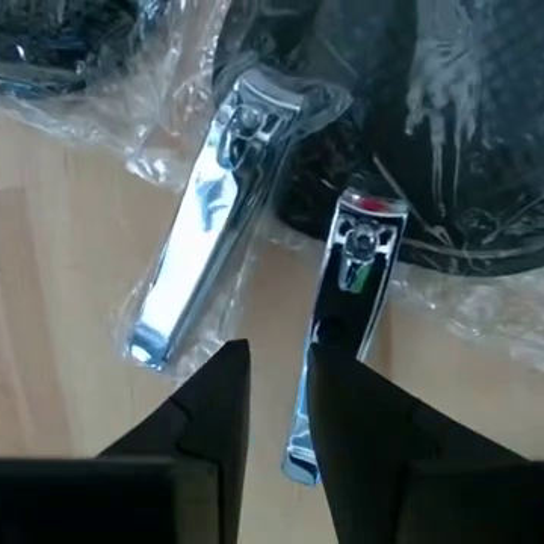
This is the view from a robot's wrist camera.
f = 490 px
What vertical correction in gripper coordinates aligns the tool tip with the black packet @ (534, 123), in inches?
Move 2.0 in up.
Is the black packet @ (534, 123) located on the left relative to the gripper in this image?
No.
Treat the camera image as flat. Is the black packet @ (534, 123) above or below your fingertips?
The black packet @ (534, 123) appears above the fingertips in the camera image.
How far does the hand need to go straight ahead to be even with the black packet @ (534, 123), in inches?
About 0.3 in, forward only.
